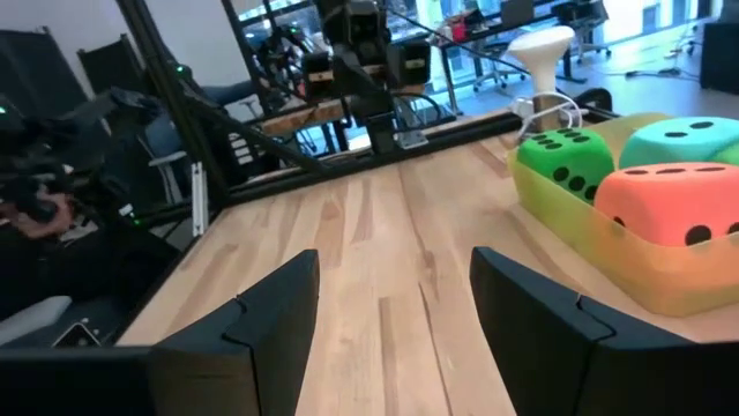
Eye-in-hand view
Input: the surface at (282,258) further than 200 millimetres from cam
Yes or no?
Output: Yes.
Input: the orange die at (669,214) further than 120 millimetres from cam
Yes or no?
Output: Yes.
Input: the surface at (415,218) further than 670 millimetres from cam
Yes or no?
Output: No.
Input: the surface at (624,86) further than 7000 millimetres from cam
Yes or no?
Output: No.
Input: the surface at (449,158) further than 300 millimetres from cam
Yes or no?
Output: Yes.
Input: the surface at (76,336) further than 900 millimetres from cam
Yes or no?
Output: No.
